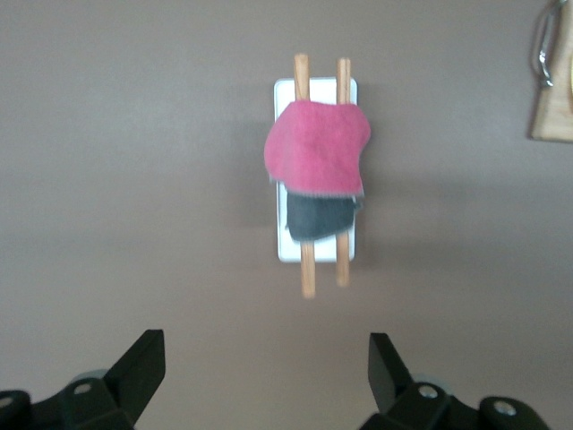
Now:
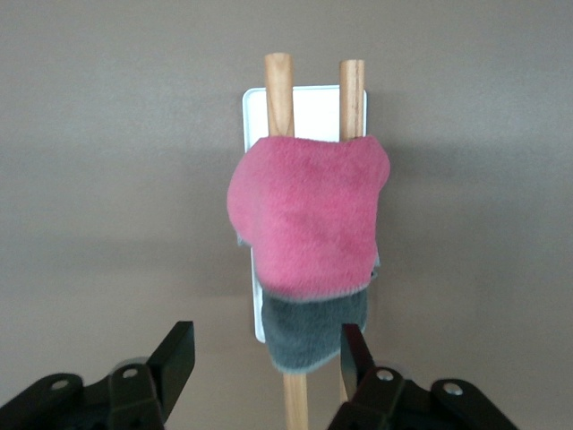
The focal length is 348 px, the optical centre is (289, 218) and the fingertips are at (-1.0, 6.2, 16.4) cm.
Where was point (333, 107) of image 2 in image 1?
[334, 91]
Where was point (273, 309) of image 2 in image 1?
[295, 204]
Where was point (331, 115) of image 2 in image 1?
[332, 95]
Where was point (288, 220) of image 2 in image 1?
[306, 147]
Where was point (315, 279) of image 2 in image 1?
[320, 183]
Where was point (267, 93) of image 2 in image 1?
[294, 77]
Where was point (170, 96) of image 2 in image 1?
[225, 86]
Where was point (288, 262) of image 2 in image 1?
[305, 172]
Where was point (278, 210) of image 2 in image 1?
[300, 141]
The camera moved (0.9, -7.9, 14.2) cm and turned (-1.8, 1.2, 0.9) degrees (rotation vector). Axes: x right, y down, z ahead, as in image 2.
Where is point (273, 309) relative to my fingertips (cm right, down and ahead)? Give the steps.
Match in image 1: (295, 204)
Lens distortion: small
With the camera's turn undone = (295, 204) rotated by (1.8, -1.2, -0.9) degrees = (287, 193)
Shift in y = 193 - 309 = -116 px
Pixels from centre = 193 - 218 = -25 px
Depth = (focal length * move down - pixels from centre * move ahead) / shift = (348 * (-7.9) - (-25) * 14.2) / (-116) = (-2749.2 - (-355)) / (-116) = -2394.2 / (-116) = 20.6 cm
Right of the camera = (x - centre x) * depth / focal length = (273 - 289) * 20.6 / 348 = -0.9 cm
Down from the camera = (y - centre y) * depth / focal length = (309 - 218) * 20.6 / 348 = 5.4 cm
From the fingertips = (right, down, depth) - fingertips = (-0.9, 5.4, 20.6) - (-1.0, 6.2, 16.4) = (0.1, -0.8, 4.2) cm
Would the fingertips close on that exact spot? no
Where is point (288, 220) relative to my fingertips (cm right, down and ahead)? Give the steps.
Match in image 1: (306, 147)
Lens distortion: small
With the camera's turn undone = (306, 147) rotated by (1.8, -1.2, -0.9) degrees = (298, 135)
Shift in y = 135 - 220 = -85 px
Pixels from centre = 135 - 218 = -83 px
Depth = (focal length * move down - pixels from centre * move ahead) / shift = (348 * (-7.9) - (-83) * 14.2) / (-85) = (-2749.2 - (-1178.6)) / (-85) = -1570.6 / (-85) = 18.5 cm
Right of the camera = (x - centre x) * depth / focal length = (288 - 289) * 18.5 / 348 = -0.1 cm
Down from the camera = (y - centre y) * depth / focal length = (220 - 218) * 18.5 / 348 = 0.1 cm
From the fingertips = (right, down, depth) - fingertips = (-0.1, 0.1, 18.5) - (-1.0, 6.2, 16.4) = (0.9, -6.1, 2.1) cm
Would the fingertips close on that exact spot? no
